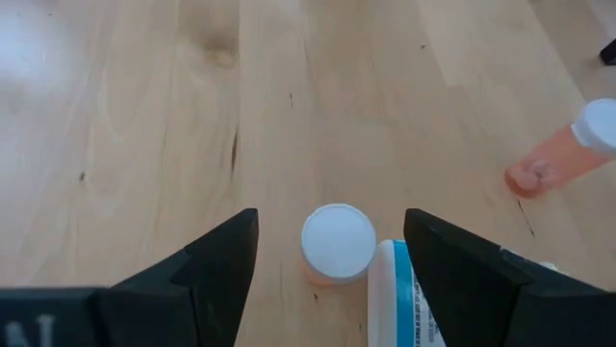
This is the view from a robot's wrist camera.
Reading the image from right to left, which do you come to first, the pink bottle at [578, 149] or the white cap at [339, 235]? The pink bottle.
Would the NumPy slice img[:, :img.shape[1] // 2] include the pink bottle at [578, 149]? No.
